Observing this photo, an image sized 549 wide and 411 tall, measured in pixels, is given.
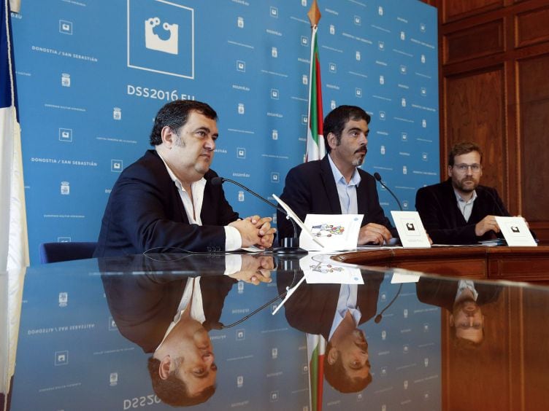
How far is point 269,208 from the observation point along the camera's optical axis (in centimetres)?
460

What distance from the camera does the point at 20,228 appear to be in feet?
9.82

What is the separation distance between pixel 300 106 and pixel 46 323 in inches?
174

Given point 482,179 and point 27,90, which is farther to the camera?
point 482,179

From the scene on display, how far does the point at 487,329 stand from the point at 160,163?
7.03 feet

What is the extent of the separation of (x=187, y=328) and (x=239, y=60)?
4.15m

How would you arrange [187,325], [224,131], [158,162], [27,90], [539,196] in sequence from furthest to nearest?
[539,196] > [224,131] > [27,90] > [158,162] > [187,325]

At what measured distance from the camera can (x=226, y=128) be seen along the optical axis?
14.2 ft

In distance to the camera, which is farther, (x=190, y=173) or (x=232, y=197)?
(x=232, y=197)

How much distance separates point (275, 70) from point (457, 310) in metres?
4.31

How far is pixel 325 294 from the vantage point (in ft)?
2.51

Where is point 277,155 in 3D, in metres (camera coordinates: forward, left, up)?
(4.66, -0.03, 0.41)

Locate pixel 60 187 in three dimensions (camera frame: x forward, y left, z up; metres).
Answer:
(3.37, 1.27, 0.11)

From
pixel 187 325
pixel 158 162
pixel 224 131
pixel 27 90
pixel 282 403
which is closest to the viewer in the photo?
pixel 282 403

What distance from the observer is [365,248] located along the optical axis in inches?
93.5

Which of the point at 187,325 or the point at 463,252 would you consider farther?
the point at 463,252

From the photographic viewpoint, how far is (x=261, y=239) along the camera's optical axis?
2.26m

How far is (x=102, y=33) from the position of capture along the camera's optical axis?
364 centimetres

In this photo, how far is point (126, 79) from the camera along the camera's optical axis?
3.75 metres

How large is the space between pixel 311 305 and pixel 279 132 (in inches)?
161

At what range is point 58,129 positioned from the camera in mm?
3392

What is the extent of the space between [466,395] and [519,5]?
6.21m

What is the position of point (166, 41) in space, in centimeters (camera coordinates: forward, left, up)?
(400, 77, 116)
